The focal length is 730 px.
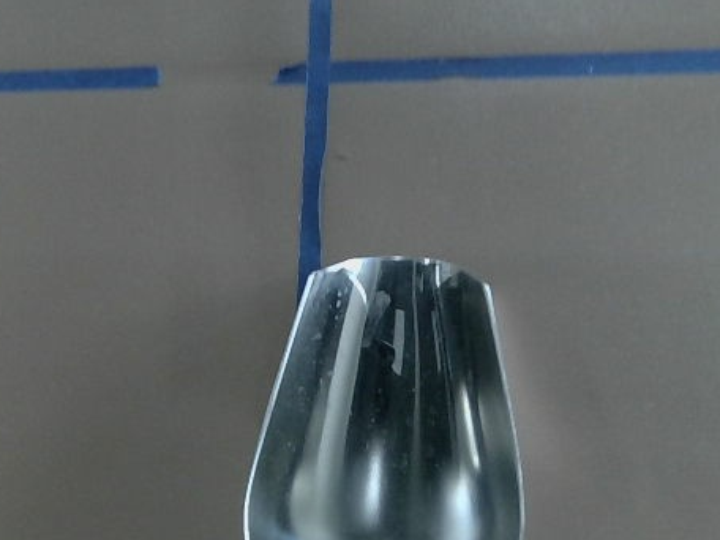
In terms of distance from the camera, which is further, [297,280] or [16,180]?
[16,180]

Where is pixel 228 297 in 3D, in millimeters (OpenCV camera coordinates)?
(-57, 12, 316)

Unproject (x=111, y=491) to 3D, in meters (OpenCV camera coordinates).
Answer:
(-0.108, 0.096, 0.312)

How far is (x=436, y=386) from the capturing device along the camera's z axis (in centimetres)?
27.8

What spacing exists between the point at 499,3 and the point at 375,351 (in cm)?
15.7

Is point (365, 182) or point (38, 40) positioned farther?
point (38, 40)

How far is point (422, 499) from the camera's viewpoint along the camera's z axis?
0.271 metres

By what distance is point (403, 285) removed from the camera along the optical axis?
11.20 inches

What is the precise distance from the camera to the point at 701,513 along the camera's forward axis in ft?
0.919

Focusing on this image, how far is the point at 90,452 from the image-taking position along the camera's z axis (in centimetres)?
31.5

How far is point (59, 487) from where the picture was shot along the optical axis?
0.315 metres

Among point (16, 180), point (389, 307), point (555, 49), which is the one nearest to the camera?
point (389, 307)

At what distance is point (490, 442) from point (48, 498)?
0.193 m

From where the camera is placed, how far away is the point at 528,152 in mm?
306

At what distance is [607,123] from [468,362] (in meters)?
0.114

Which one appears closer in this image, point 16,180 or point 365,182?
point 365,182

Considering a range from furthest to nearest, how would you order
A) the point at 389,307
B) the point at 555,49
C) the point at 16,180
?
the point at 16,180, the point at 555,49, the point at 389,307

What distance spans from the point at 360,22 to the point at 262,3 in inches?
1.79

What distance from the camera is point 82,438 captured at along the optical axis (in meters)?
0.316

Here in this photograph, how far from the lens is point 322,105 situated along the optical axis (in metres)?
0.321

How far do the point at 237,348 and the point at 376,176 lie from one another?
9.5 centimetres

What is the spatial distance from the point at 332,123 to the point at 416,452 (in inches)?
5.66

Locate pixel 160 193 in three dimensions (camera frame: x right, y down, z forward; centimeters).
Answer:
(-8.9, -3.4, 32.6)
